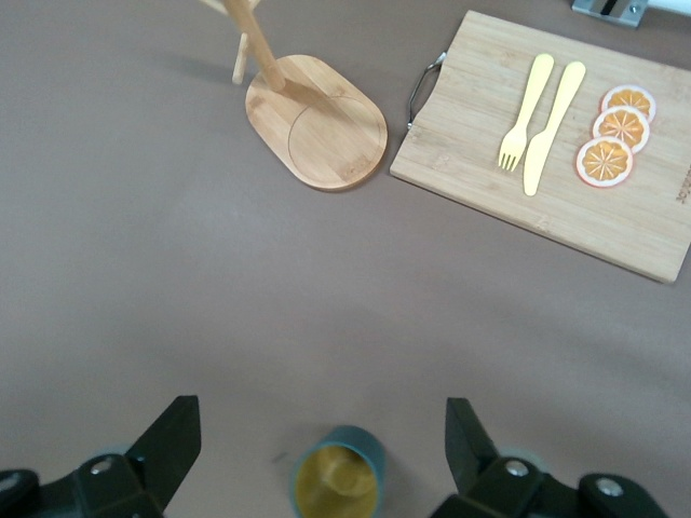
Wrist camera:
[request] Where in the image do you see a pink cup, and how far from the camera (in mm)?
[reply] The camera can't see the pink cup from here.
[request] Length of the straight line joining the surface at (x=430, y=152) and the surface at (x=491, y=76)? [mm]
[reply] Around 124 mm.
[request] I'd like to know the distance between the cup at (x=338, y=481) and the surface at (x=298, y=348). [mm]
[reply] Around 152 mm.
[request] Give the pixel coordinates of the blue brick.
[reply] I'd need a view that shows the blue brick, and this one doesn't.
